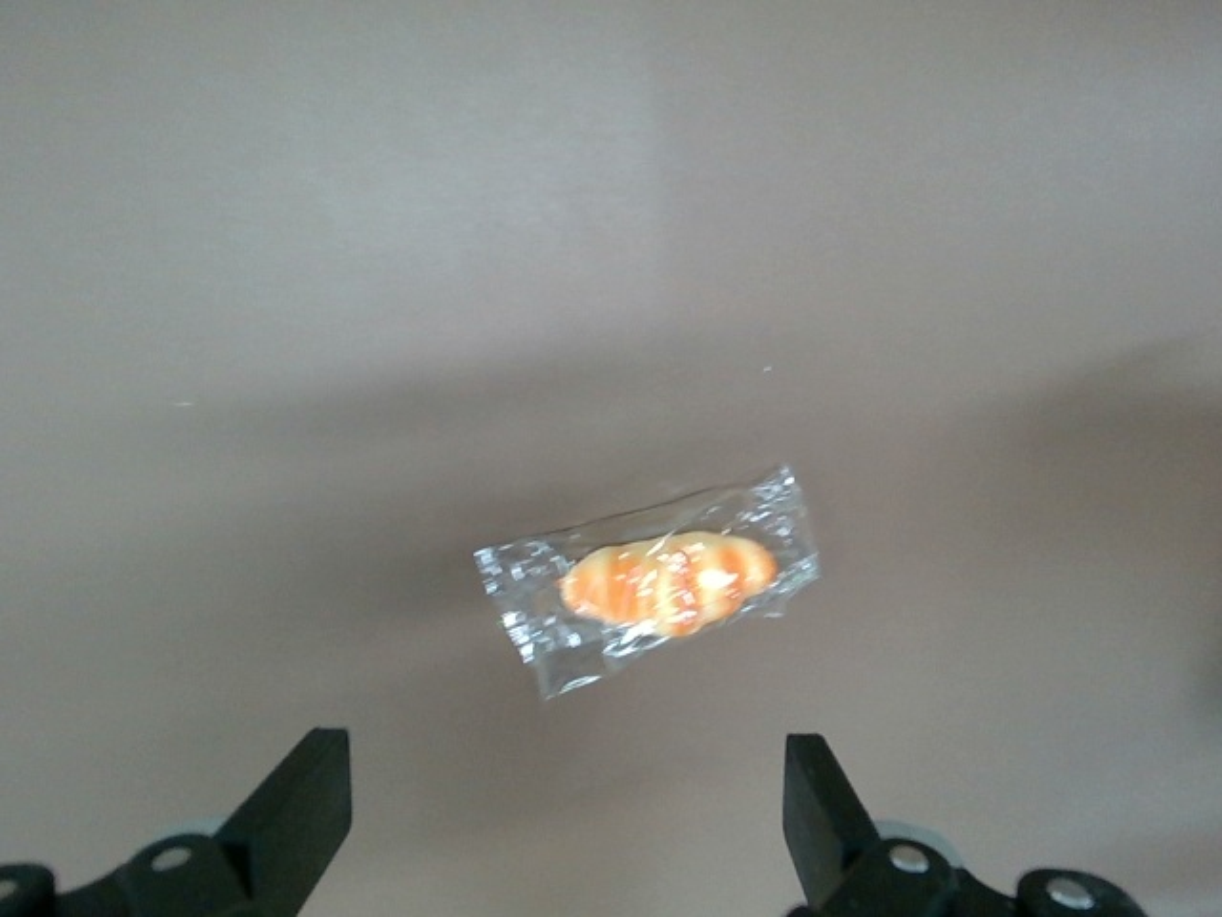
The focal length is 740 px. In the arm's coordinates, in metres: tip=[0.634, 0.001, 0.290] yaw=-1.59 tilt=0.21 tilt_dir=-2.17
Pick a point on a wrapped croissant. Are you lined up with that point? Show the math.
Wrapped croissant: at (659, 587)
Where the gripper would land: (504, 421)
Offset right in the picture ≈ 0.087 m
Offset up in the picture ≈ -0.100 m
Picture right, in the arm's axes = (cos(yaw), sin(yaw)) = (cos(-1.59), sin(-1.59)) = (-0.019, -1.000)
Picture up, in the arm's axes = (-sin(yaw), cos(yaw)) = (1.000, -0.019)
Move = offset right * picture right + offset up * picture up = 0.087 * (-0.019, -1.000) + (-0.100) * (1.000, -0.019) = (-0.102, -0.085) m
Goal = tip + move = (0.634, 0.001) + (-0.102, -0.085) = (0.532, -0.084) m
Distance to move = sqrt((-0.102)^2 + (-0.085)^2) = 0.133 m
Lined up (within 0.02 m)? 0.133 >= 0.02, so no
